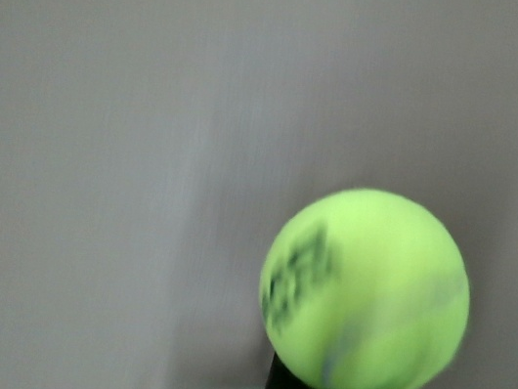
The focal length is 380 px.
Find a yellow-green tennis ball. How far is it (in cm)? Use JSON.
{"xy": [366, 283], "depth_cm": 10.9}
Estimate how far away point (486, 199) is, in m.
0.149
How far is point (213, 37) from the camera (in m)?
0.143
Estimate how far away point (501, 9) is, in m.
0.148
